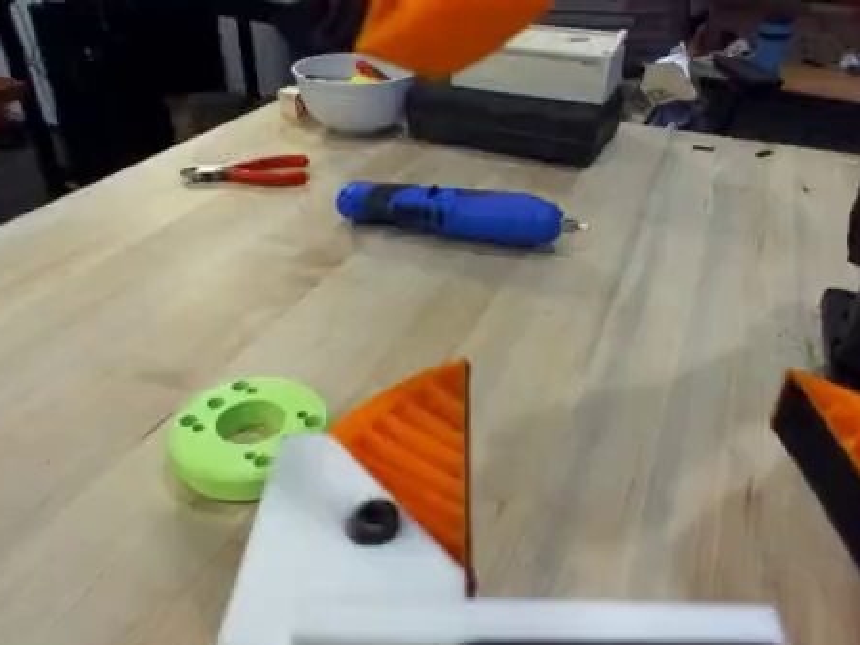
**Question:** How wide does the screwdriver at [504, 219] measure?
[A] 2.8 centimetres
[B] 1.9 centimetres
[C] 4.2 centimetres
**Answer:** [C]

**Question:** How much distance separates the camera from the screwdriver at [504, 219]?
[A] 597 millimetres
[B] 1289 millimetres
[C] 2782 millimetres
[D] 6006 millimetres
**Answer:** [A]

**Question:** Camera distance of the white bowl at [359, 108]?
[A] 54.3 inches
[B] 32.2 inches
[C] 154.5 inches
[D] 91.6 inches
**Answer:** [B]

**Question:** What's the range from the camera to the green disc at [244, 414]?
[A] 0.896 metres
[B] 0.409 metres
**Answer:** [B]

